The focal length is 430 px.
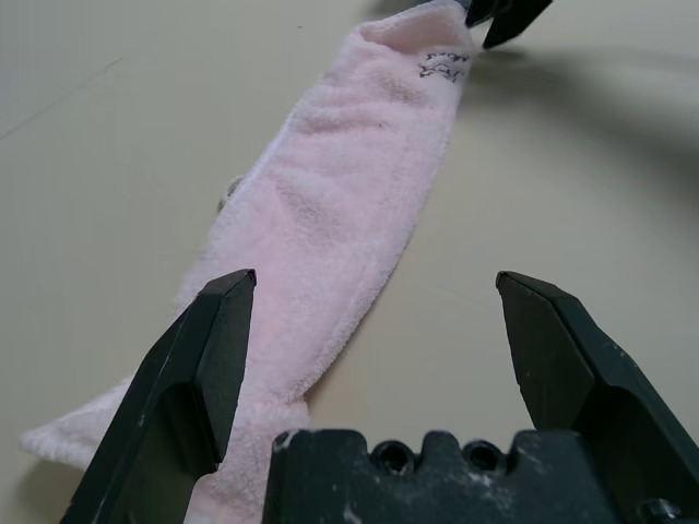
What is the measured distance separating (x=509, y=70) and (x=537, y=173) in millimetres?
143

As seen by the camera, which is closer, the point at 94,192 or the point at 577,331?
the point at 577,331

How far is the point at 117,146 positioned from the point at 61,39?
28.9 centimetres

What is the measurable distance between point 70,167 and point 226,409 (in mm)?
346

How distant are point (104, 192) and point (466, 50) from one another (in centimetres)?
33.1

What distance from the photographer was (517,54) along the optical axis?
399mm

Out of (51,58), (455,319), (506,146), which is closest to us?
(455,319)

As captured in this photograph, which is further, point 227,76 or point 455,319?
point 227,76

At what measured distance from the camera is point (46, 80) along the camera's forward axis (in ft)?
1.503

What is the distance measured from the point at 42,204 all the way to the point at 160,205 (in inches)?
3.82

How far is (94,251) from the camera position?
0.285 m

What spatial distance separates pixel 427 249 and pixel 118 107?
1.099 feet

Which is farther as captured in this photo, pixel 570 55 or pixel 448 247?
pixel 570 55

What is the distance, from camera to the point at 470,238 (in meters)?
0.258

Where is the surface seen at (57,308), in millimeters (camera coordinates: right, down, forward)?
(-175, 26, 257)

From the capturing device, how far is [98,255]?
282 millimetres

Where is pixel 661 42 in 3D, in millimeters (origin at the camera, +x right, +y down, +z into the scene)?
(287, -205, 392)

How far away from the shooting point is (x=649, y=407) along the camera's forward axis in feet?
0.231

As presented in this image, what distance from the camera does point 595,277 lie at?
234 mm

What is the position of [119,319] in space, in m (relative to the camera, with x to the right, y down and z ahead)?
(-0.132, 0.031, 0.247)

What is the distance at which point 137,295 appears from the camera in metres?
0.258

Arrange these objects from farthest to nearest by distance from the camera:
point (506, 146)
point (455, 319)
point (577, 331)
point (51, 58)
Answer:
point (51, 58), point (506, 146), point (455, 319), point (577, 331)

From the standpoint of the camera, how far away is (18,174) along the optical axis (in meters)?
0.352
